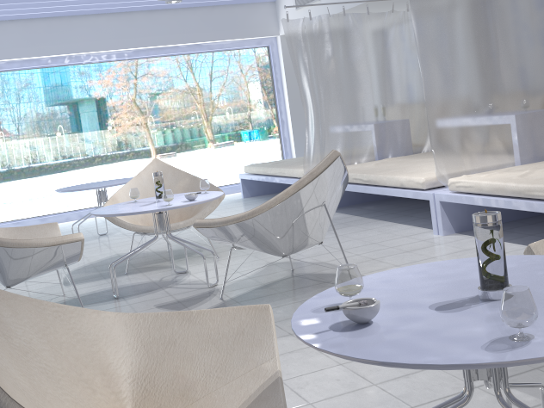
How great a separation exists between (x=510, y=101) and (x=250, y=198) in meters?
4.37

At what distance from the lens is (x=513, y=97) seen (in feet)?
17.9

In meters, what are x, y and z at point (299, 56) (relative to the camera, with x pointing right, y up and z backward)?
(0.27, 1.41, -7.22)

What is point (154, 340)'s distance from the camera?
210 centimetres

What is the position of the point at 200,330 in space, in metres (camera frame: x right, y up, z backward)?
(-0.19, -0.35, -2.13)

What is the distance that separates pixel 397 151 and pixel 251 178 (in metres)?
2.00

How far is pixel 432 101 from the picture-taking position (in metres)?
5.24

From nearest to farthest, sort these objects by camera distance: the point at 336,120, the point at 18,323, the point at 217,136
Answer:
the point at 18,323
the point at 336,120
the point at 217,136

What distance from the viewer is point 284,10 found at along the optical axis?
9.80 m

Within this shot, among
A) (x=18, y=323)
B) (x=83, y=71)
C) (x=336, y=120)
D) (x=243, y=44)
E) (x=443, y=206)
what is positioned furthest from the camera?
(x=83, y=71)

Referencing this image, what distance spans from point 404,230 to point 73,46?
530cm

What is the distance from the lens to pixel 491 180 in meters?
4.73

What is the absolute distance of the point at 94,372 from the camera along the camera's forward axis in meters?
1.96

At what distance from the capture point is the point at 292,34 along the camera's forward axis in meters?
7.19

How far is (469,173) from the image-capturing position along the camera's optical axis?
211 inches

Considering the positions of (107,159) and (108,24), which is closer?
(108,24)

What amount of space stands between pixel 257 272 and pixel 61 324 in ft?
9.78

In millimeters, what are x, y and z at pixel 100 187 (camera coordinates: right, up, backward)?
(-1548, 156, -6981)

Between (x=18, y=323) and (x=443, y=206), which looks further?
(x=443, y=206)

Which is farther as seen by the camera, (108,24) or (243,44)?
(243,44)

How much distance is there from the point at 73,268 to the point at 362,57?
3.40 meters

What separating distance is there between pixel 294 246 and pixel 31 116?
7599 millimetres

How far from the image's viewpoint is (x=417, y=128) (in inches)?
304
